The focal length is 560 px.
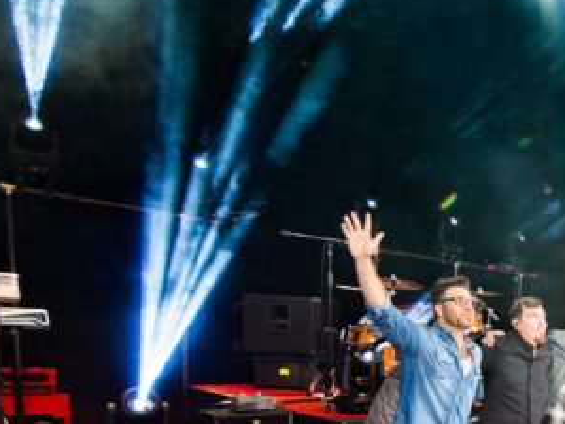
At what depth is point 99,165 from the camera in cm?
724

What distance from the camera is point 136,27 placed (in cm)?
663

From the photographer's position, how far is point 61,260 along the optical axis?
7115mm

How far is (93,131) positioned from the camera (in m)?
7.19

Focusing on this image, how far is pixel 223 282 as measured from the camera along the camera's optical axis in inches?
306

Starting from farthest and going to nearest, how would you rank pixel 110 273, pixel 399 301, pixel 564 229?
pixel 564 229 → pixel 110 273 → pixel 399 301

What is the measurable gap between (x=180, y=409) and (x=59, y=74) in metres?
4.24

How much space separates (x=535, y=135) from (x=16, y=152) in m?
7.02

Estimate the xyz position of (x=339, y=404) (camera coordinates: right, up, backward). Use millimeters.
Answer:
(526, -1645, -4691)

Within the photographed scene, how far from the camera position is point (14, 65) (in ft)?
21.7

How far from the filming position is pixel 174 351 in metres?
7.45

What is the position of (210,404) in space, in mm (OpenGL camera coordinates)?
(-591, -1841, -5541)

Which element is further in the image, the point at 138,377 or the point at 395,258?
the point at 395,258

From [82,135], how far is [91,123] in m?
0.16

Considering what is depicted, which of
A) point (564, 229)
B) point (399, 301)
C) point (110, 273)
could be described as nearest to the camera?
point (399, 301)

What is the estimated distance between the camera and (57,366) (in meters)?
7.06

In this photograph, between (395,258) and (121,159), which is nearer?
(121,159)

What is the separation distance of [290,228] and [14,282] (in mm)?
4767

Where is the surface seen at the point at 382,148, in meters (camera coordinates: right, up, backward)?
(1.55, 0.91, -8.14)

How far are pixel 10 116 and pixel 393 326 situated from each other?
551 centimetres

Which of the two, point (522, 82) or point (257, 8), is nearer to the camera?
point (257, 8)

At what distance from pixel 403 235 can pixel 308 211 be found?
163 cm

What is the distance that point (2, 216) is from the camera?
691 cm
